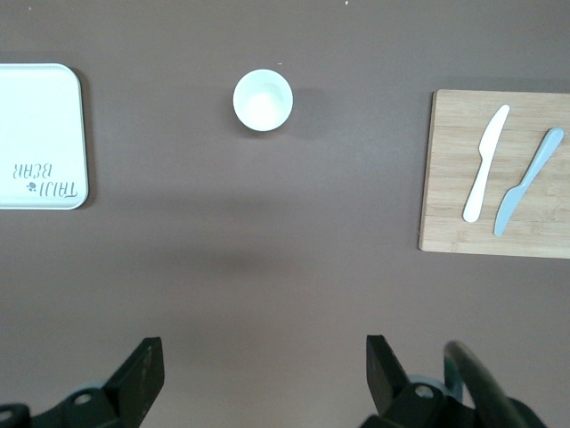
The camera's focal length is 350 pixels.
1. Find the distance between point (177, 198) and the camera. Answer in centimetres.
Roughly 54.3 cm.
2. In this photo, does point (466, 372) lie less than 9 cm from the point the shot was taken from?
No.
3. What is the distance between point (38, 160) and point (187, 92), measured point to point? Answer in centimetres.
Roughly 26.3 cm.
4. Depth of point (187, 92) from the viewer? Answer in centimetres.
Roughly 52.0 cm.
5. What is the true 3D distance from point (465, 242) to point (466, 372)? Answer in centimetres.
Roughly 46.4 cm.
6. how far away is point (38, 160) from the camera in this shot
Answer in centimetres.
Roughly 54.1 cm.
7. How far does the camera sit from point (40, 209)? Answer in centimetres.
Roughly 55.4 cm.
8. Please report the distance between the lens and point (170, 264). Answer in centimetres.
Roughly 55.8 cm.
